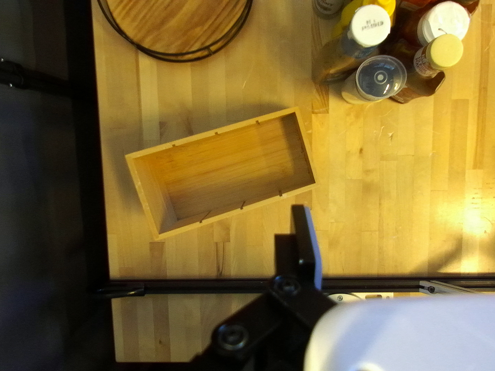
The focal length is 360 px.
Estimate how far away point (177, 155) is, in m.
0.599
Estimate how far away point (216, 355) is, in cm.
9.1
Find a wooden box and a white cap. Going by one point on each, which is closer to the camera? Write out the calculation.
Wooden box: pixel (222, 171), depth ~ 60.2 cm
White cap: pixel (371, 20), depth ~ 37.5 cm
Compare the depths: 37.5 < 60.2
Closer to the camera: white cap
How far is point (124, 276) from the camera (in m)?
0.639
